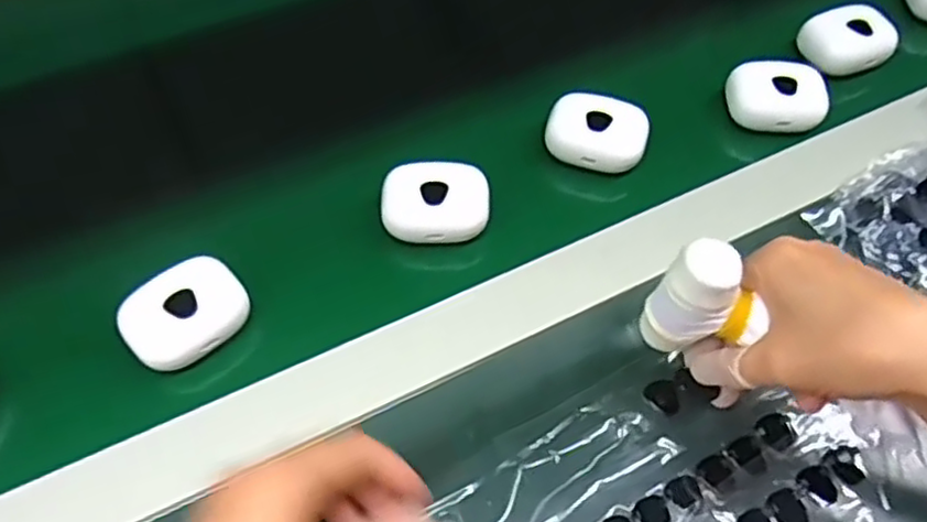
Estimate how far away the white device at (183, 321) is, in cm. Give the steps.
Edge pixels: (130, 350), (237, 276)
Actual span: about 6.5 cm
Apparent span = sqrt((237 - 130)^2 + (350 - 276)^2) = 130 px
Focal length: about 730 px
Depth = focal length * actual span / apparent span = 730 * 6.5 / 130 = 36.5 cm
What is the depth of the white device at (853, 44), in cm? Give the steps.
Edge pixels: (795, 40), (899, 40)
Actual span: about 6.9 cm
Apparent span = 899 - 795 = 104 px
Depth = focal length * actual span / apparent span = 730 * 6.9 / 104 = 48.4 cm
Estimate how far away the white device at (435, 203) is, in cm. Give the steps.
Edge pixels: (379, 203), (490, 203)
Actual span: about 6.2 cm
Apparent span = 490 - 379 = 111 px
Depth = focal length * actual span / apparent span = 730 * 6.2 / 111 = 40.8 cm
